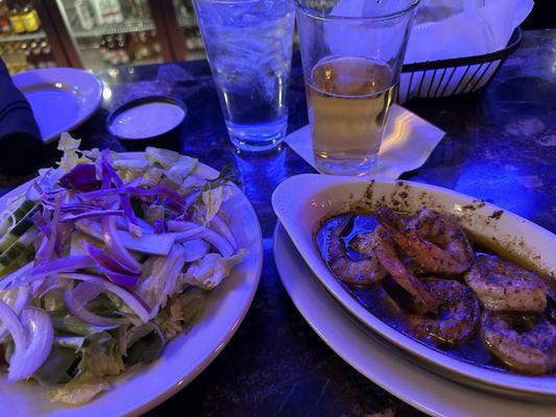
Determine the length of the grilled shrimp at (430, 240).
7.8 centimetres or so.

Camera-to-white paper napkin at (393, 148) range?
Around 59.9 centimetres.

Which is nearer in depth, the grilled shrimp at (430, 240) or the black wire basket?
Pretty sure it's the grilled shrimp.

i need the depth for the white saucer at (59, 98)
I'd say 70.9 centimetres.

